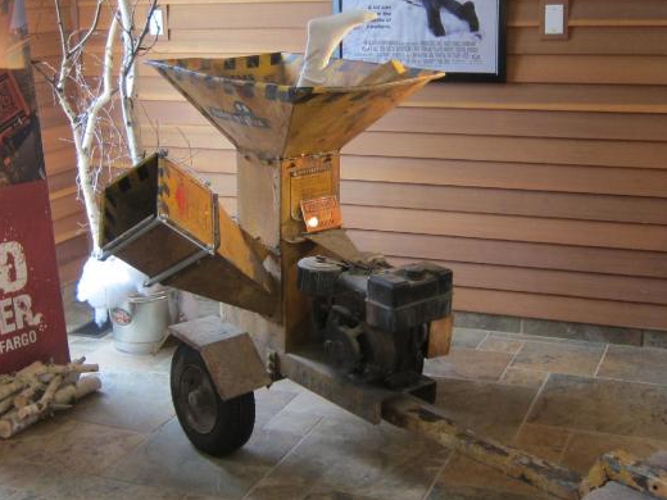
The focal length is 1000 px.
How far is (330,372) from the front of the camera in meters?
3.99

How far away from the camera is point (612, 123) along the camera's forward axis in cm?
516

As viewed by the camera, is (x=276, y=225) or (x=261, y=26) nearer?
(x=276, y=225)

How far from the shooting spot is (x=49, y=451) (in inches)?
166

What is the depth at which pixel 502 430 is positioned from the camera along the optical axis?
4392mm

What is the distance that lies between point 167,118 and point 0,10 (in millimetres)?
1771

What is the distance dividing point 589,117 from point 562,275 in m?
0.86

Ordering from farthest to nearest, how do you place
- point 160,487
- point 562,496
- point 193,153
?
point 193,153 → point 160,487 → point 562,496

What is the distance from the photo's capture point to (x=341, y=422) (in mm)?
4469

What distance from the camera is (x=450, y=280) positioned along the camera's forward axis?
148 inches

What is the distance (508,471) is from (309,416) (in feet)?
4.32

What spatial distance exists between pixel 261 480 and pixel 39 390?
1252 mm

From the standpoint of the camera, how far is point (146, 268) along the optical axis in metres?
3.88

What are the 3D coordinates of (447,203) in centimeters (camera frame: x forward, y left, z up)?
(558, -63, 26)

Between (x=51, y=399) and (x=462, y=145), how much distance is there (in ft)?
8.25

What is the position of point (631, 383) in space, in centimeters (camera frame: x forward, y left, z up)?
(486, -143, -64)

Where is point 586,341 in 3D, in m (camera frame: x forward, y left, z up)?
(5.44, -1.36, -0.49)

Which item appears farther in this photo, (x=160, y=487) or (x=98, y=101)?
(x=98, y=101)

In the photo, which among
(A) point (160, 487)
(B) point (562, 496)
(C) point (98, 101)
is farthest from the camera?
(C) point (98, 101)

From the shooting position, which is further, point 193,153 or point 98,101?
point 193,153

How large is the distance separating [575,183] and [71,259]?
3.21 meters

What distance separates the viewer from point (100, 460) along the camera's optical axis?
413cm

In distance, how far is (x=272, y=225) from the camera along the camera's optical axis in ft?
13.4
